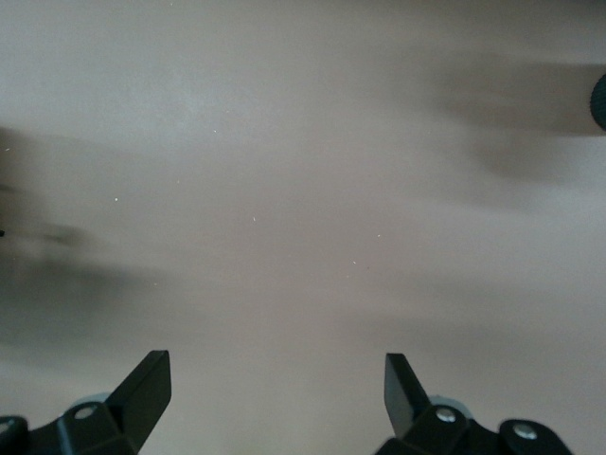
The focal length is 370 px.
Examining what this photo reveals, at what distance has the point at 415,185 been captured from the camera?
544mm

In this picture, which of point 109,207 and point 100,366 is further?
point 100,366

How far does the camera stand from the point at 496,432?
0.102 meters

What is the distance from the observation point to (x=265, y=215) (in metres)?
0.563

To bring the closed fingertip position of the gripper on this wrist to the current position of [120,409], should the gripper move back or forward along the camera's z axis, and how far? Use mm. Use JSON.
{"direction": "back", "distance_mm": 51}

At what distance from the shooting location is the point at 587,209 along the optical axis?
0.534 meters

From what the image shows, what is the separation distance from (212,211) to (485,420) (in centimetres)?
55.0

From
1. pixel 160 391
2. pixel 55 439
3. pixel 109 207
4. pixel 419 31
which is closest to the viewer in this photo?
pixel 55 439

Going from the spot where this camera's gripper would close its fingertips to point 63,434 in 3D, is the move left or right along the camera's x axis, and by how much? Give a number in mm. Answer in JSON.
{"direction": "left", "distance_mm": 55}

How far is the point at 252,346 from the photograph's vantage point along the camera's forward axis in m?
0.594

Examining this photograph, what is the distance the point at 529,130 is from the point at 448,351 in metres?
0.353

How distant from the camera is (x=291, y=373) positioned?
59.7 centimetres

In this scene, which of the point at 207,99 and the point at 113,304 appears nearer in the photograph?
the point at 207,99

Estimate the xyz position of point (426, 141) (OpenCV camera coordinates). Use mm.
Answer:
(177, -127, 534)

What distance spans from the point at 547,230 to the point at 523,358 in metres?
0.204

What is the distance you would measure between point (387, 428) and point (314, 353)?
0.178 meters

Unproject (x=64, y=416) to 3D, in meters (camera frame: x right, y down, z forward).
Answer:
(-0.070, 0.054, 0.105)

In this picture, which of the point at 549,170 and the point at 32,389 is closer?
the point at 549,170

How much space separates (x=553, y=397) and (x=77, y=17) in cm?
93.6

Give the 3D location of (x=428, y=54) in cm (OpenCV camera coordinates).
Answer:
(17.5, -24.8, 51.7)

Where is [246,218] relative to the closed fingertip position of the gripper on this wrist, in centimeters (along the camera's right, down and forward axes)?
(-8.0, -7.6, 40.2)

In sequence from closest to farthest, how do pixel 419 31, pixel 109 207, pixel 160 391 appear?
pixel 160 391 → pixel 419 31 → pixel 109 207

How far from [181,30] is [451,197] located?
46.7 centimetres

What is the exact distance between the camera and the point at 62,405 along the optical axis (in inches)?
24.83

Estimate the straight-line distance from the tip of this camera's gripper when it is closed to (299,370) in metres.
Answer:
0.464

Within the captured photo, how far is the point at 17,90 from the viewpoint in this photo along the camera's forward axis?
0.559m

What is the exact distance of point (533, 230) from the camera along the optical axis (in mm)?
543
